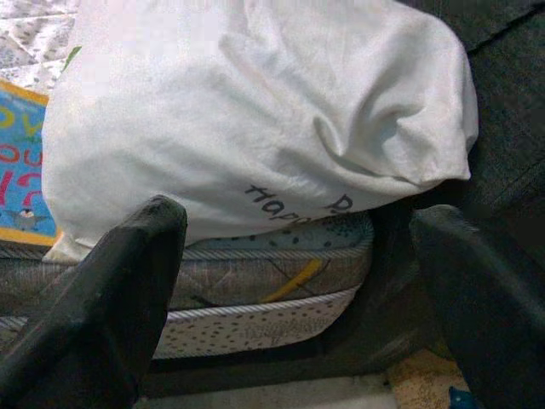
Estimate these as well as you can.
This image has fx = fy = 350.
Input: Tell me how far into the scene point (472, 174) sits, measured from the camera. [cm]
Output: I'd estimate 25.0cm.
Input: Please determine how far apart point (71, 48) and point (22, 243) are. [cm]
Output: I'd say 16.0cm.
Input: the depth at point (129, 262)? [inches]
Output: About 2.6in from the camera.
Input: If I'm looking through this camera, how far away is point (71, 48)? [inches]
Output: Around 11.2in.
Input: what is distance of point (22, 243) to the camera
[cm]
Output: It's 25.8cm away.
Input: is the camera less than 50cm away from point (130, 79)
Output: yes
